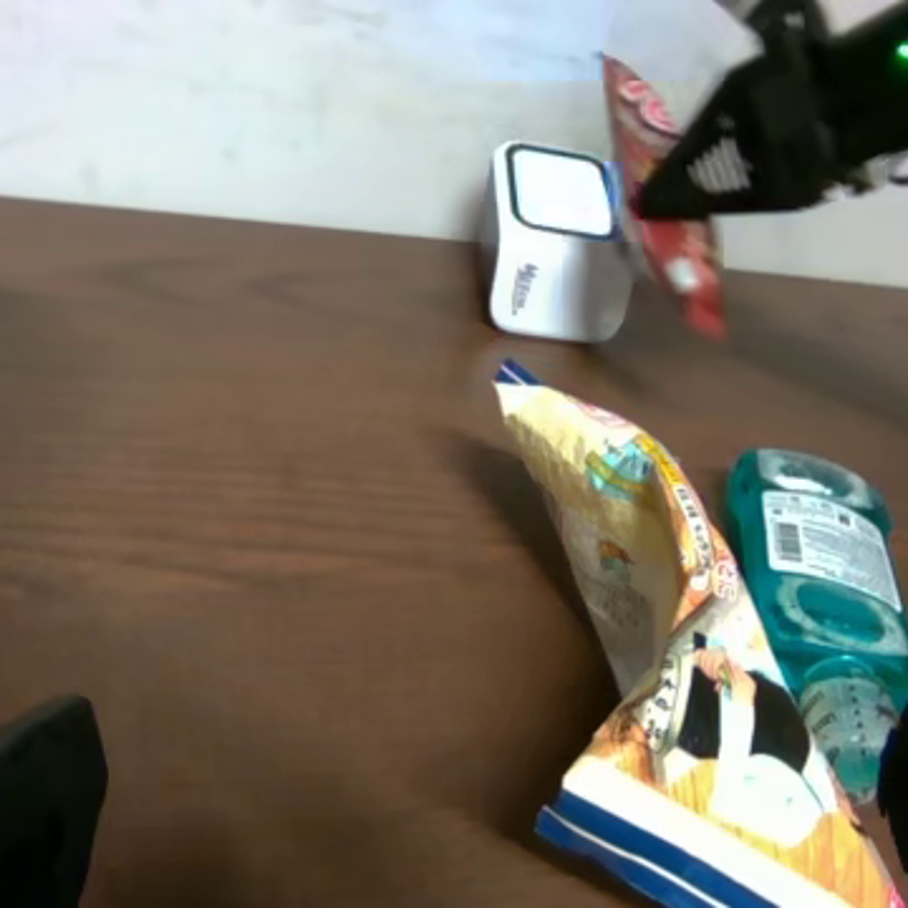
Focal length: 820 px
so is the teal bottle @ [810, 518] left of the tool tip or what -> No
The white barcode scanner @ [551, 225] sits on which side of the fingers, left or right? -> Right
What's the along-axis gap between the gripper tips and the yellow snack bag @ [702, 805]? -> 7.0 centimeters
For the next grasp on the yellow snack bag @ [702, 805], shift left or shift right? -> Right
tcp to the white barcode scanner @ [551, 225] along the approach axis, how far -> 44.3 centimeters
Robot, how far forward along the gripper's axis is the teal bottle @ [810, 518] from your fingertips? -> 24.3 centimeters
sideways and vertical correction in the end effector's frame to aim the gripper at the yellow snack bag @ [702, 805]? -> Right 5.3 centimeters / down 9.1 centimeters
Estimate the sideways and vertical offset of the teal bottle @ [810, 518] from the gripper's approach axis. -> Right 14.3 centimeters / down 11.2 centimeters
